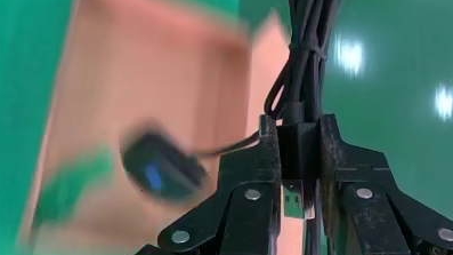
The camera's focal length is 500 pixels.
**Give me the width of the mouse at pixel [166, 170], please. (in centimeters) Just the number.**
5.2

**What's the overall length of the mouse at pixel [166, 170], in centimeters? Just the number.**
7.9

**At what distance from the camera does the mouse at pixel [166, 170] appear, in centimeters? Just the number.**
45.5

